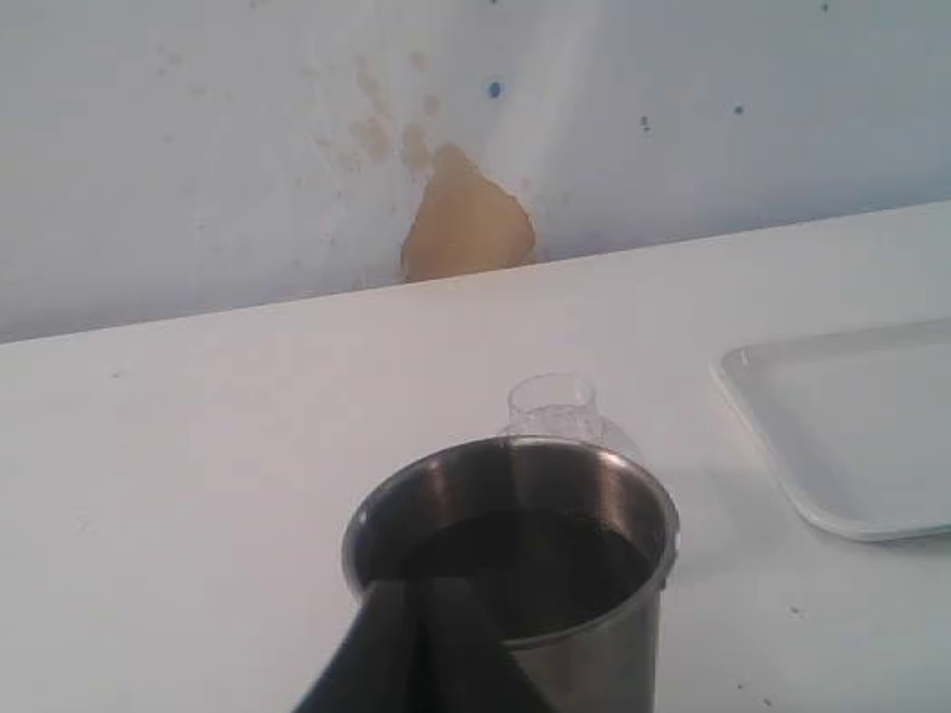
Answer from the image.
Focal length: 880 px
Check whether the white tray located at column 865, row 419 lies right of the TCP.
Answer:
yes
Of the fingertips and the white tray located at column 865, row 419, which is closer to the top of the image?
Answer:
the white tray located at column 865, row 419
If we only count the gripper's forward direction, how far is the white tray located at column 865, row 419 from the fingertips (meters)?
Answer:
0.32 m
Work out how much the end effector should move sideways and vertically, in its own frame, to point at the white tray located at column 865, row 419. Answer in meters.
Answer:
right 0.23 m / down 0.10 m
